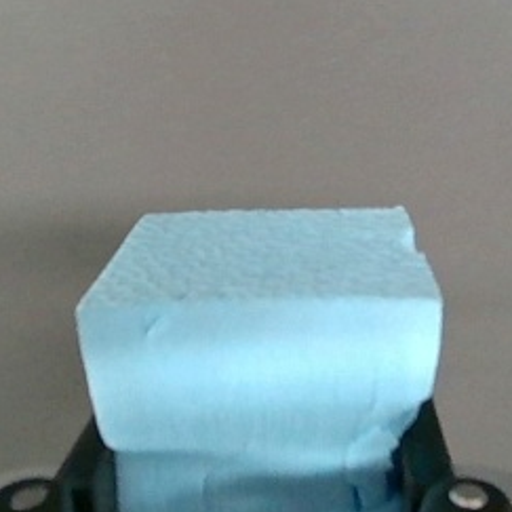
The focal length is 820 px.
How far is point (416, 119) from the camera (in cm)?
40.3
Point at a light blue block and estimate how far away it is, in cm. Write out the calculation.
Location: (260, 346)
Opposite edges: (103, 433), (402, 429)
Apparent size = √((402 - 103)² + (433 - 429)²) = 299 px
Actual size ≈ 4.9 cm
Distance from the camera = focal length × actual size / apparent size = 820 × 4.9 / 299 = 13.4 cm
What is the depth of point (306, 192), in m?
0.413
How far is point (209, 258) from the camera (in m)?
0.160
